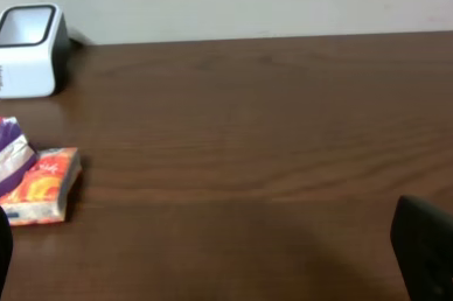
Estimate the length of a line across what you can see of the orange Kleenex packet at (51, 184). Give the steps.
Physical size ≈ 7.1 cm
Opposite edges: (18, 224), (78, 155)
Size in pixels = √((78 − 18)² + (224 − 155)²) = 91 px
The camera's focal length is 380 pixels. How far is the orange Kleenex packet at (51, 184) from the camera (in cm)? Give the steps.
Distance = focal length × physical size / size in pixels = 380 × 7.1 / 91 = 29.6 cm
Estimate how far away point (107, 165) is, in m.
0.366
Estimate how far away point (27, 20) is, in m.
0.499
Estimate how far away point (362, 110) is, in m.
0.422
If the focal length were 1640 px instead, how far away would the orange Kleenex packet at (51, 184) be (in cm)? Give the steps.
Distance = focal length × physical size / size in pixels = 1640 × 7.1 / 91 = 128.0 cm
